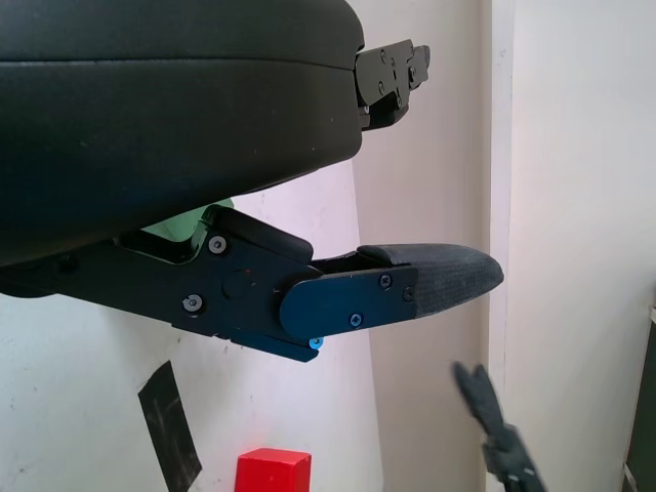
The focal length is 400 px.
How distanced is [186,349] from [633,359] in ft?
2.501

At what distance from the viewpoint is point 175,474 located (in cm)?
21.8

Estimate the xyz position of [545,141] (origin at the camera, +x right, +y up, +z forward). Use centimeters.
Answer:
(31.7, 14.5, 58.1)

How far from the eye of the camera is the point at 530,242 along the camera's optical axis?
0.634 m

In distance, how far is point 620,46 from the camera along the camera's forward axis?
0.531m

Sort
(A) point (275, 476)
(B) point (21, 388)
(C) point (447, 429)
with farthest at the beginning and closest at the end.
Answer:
(C) point (447, 429) > (A) point (275, 476) > (B) point (21, 388)

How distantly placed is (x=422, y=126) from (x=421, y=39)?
11.6 centimetres

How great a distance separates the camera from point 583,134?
1.876ft

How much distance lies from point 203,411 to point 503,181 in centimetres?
49.0

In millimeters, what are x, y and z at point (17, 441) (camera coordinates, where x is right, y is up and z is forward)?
(-108, -69, 139)

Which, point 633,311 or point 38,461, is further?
point 633,311

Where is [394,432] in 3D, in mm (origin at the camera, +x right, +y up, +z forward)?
(127, -364, 765)

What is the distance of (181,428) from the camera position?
226mm

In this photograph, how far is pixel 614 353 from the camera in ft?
2.229

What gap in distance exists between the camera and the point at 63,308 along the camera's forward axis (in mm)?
160

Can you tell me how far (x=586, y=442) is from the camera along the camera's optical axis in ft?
2.457

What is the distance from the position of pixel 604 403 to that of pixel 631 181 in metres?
0.403

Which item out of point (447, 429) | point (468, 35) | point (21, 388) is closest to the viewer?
point (21, 388)

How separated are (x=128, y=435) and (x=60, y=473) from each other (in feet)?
0.116

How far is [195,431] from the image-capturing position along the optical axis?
0.783 ft

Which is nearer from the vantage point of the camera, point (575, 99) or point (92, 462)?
point (92, 462)

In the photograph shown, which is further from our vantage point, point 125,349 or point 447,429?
point 447,429

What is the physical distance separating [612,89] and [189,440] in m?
0.655
